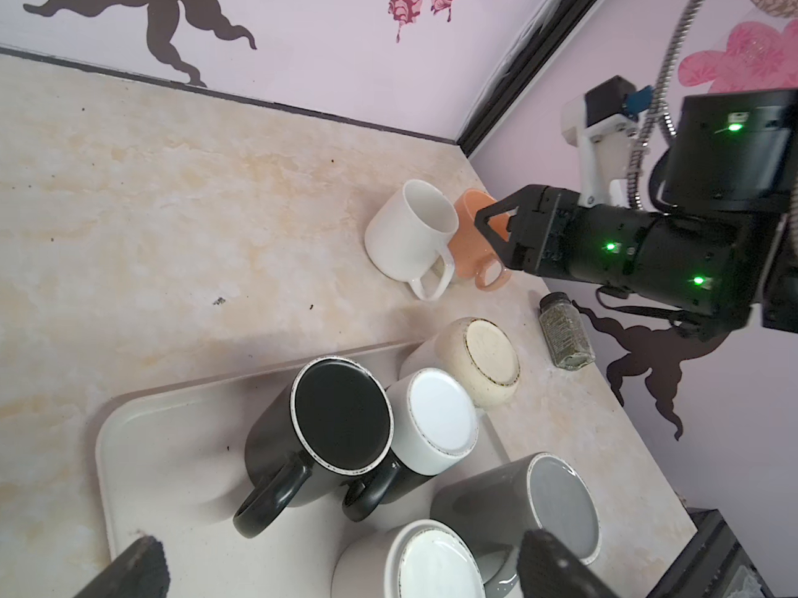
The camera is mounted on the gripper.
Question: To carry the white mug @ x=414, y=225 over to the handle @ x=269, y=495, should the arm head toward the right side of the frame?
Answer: No.

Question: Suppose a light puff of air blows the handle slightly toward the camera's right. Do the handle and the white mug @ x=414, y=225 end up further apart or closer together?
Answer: Closer together.

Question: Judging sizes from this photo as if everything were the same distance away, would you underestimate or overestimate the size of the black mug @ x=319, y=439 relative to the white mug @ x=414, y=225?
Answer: Overestimate.

